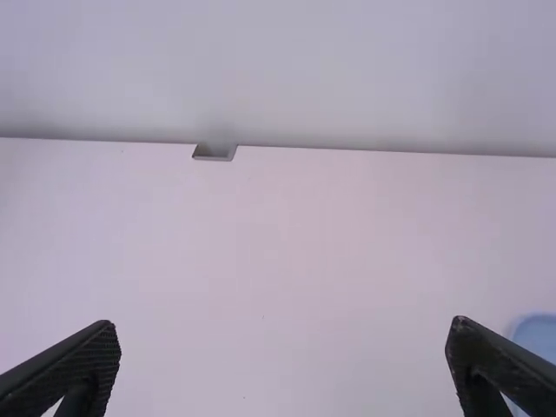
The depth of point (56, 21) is 0.420 m.
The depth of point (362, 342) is 0.319 m.
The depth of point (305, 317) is 0.341 m.
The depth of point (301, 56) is 0.390 m.
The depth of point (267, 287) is 0.366 m.
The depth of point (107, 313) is 0.378 m.
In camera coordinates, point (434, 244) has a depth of 0.364 m.
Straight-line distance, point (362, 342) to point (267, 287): 0.111 m.
